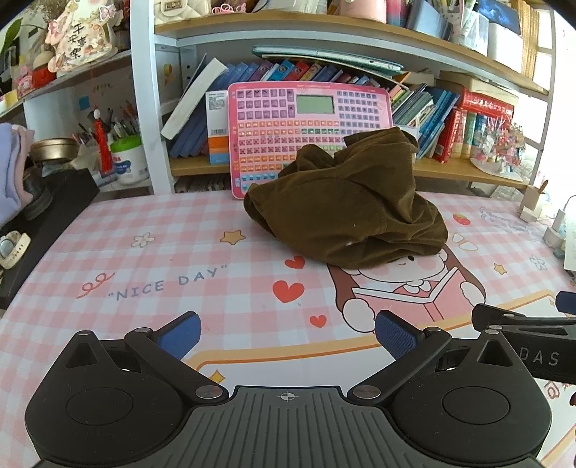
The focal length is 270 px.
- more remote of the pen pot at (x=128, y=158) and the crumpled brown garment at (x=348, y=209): the pen pot
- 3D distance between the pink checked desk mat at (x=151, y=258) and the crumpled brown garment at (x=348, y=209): 25.7 cm
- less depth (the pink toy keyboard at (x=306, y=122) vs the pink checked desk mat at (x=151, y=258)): the pink checked desk mat
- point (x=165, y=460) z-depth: 3.5 cm
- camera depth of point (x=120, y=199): 46.7 cm
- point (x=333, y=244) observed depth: 29.5 cm
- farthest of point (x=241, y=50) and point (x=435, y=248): point (x=241, y=50)
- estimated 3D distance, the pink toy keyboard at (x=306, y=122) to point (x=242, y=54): 32.3 cm
